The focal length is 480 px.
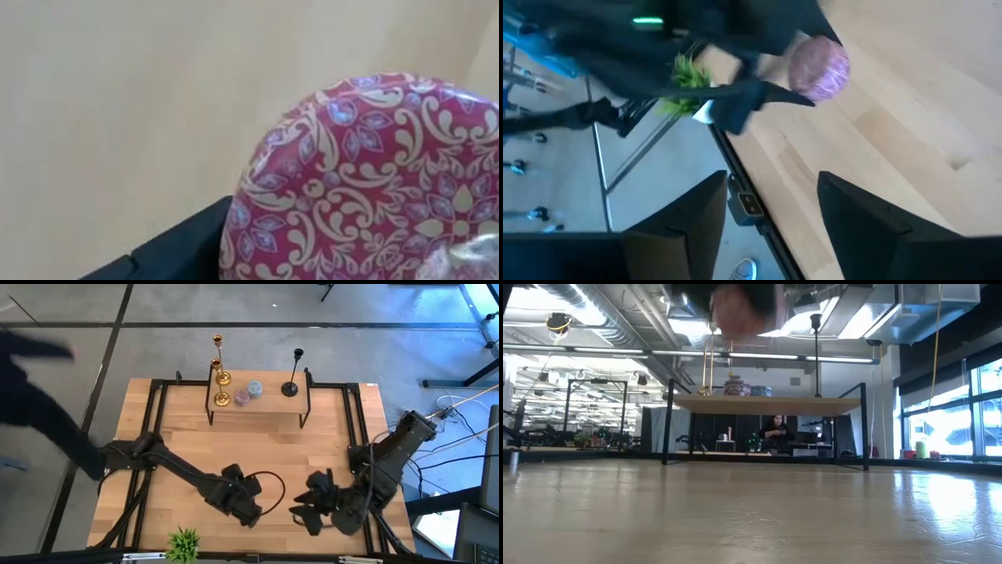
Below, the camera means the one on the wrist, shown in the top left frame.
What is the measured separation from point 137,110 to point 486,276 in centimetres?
22.9

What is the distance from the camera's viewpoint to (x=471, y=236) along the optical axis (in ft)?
0.239

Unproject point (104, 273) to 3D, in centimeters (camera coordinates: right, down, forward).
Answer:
(-2.0, 1.9, 7.4)

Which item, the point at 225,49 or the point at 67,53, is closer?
the point at 225,49

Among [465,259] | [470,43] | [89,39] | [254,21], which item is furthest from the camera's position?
[89,39]

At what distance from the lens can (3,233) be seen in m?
0.289

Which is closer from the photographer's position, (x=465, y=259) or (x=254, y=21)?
(x=465, y=259)

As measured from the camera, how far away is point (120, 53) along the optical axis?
283mm

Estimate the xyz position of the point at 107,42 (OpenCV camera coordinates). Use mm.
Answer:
(-77, -55, 287)

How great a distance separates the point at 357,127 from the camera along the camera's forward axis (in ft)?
0.242

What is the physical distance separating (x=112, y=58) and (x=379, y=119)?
0.235m

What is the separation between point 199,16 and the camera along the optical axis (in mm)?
273

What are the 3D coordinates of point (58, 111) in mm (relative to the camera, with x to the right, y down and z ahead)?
(-103, -16, 289)

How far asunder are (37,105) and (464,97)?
268 mm

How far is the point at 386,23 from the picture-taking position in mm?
243

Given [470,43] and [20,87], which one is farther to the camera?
[20,87]

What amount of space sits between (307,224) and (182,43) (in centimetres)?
21.2

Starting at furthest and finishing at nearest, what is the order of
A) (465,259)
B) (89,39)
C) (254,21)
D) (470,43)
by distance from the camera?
1. (89,39)
2. (254,21)
3. (470,43)
4. (465,259)

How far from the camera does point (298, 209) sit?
3.05 inches

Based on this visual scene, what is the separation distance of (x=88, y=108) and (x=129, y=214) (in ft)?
0.208

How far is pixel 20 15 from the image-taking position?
30.5cm

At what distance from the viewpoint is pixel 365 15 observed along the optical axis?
0.247 m

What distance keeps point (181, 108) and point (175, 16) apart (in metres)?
0.052
